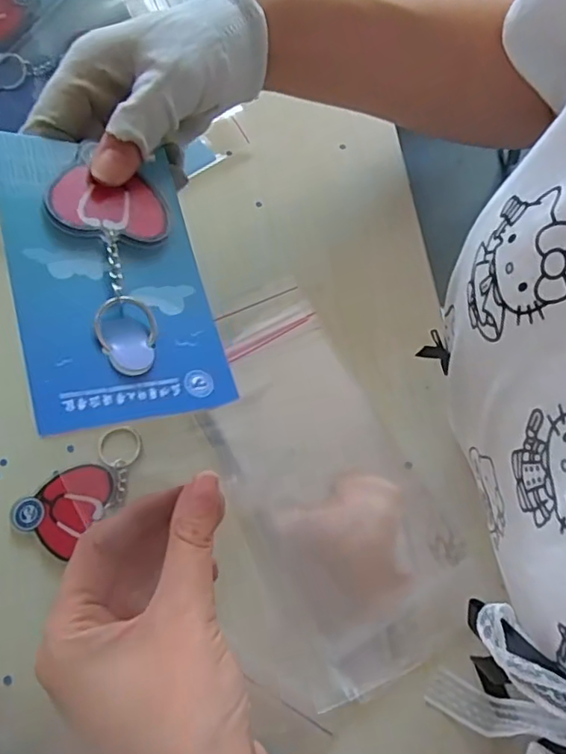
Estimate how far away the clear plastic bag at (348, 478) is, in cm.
31.2
